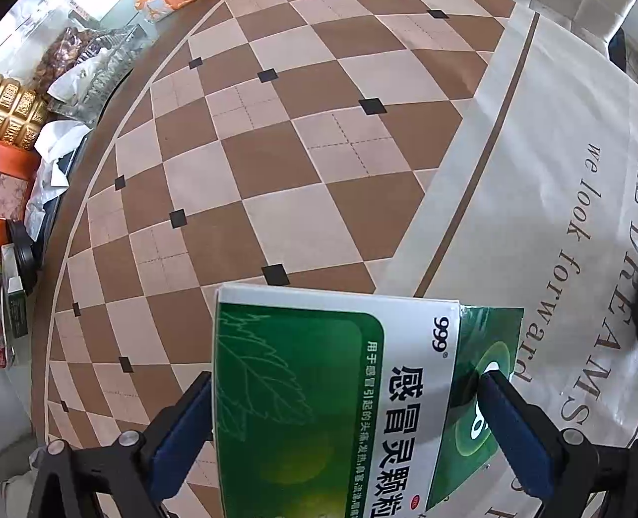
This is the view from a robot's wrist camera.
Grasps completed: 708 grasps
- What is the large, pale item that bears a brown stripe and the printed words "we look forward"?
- A paper or plastic bag
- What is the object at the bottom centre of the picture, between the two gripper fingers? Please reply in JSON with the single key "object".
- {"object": "green and white box"}
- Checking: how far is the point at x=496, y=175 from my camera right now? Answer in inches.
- around 6.5 inches
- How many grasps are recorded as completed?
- 708 grasps
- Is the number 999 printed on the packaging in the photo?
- Yes, the number 999 is printed on the packaging.
